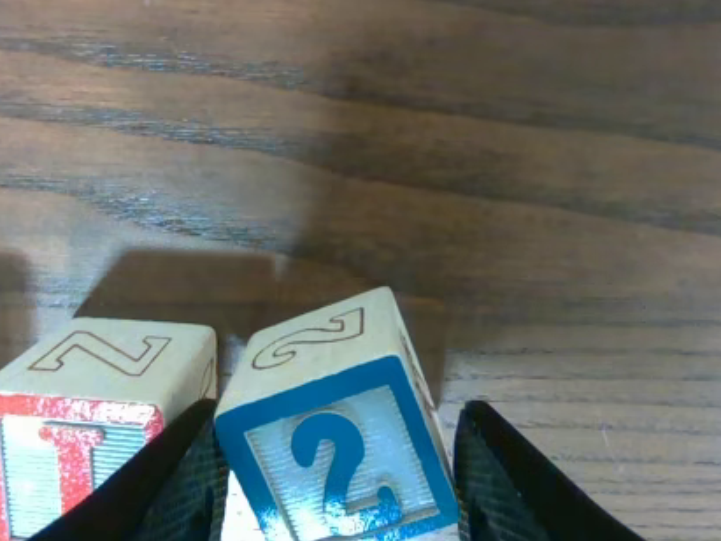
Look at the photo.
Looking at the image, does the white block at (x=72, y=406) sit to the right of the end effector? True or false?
false

